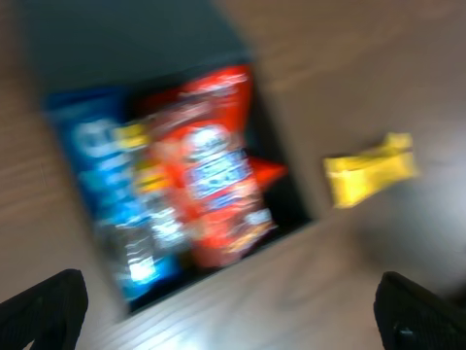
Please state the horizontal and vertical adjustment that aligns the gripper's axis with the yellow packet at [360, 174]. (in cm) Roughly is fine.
right: 17 centimeters, down: 10 centimeters

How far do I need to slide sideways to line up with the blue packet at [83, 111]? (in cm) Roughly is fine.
left: 12 centimeters

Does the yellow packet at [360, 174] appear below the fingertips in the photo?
no

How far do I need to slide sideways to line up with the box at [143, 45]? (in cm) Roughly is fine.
left: 8 centimeters

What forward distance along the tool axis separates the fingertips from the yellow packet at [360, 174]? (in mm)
292 millimeters

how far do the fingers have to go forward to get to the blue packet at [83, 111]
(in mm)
176 millimeters

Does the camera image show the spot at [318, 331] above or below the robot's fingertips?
below

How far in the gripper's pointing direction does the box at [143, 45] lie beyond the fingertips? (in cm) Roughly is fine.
24 centimeters

